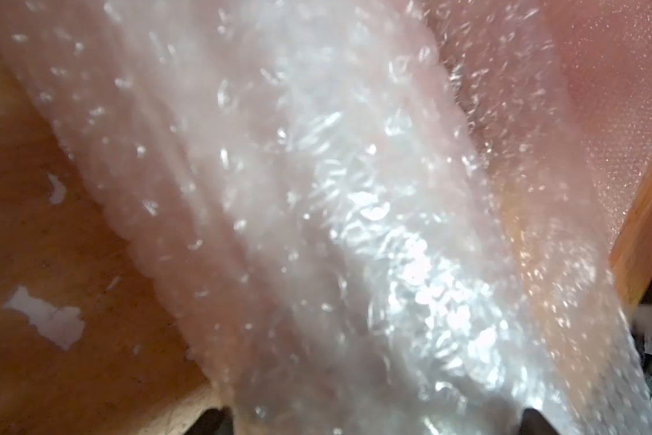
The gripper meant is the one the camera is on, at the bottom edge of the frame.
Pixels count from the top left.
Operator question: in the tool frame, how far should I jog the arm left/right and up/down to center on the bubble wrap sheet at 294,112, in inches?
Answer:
The sideways and vertical offset from the gripper's axis to the bubble wrap sheet at 294,112 is 0.6 in left and 2.8 in up.
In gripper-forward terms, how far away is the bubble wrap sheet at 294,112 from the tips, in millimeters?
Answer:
The gripper's remaining advance to be level with the bubble wrap sheet at 294,112 is 7 mm.
